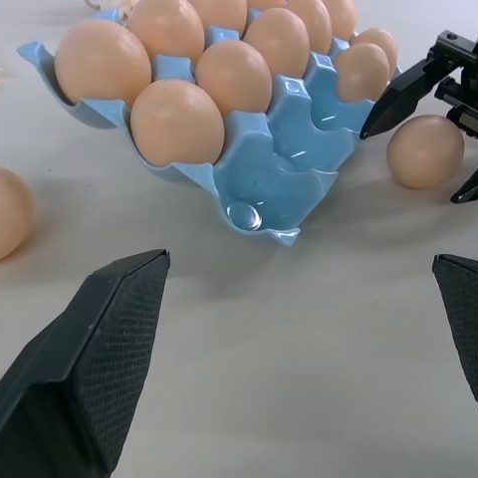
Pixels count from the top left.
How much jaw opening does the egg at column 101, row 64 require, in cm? 3.7 centimetres
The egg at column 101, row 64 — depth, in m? 0.155 metres
